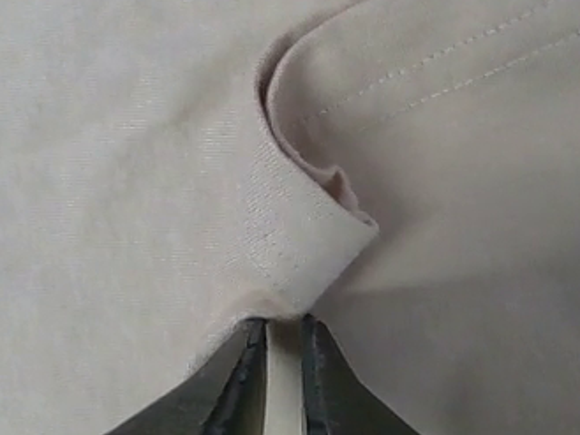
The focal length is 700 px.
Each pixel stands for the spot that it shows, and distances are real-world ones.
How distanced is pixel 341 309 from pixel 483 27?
0.065 meters

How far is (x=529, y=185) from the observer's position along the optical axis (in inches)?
5.34

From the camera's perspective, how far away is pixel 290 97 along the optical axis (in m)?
0.148

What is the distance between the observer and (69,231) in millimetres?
172

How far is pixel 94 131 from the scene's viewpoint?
0.165m

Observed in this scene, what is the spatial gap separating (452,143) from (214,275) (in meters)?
0.062

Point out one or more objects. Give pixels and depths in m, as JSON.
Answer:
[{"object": "tan fabric", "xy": [302, 247], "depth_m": 0.149}]

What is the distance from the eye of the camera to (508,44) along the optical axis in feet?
0.434

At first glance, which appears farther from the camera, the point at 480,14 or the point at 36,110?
the point at 36,110

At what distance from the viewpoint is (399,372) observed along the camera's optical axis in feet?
0.492

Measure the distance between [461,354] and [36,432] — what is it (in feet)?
0.379

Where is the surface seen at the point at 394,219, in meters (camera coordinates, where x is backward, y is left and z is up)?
(-0.145, -0.022, 0.000)

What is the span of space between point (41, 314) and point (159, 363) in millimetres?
35

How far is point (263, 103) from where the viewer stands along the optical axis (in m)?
0.150

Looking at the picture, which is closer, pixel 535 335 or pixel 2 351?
pixel 535 335

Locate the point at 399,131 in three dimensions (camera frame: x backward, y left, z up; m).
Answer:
(-0.142, -0.022, 0.017)

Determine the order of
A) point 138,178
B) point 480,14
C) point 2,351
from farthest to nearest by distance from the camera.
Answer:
point 2,351, point 138,178, point 480,14

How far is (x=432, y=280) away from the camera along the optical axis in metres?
0.145
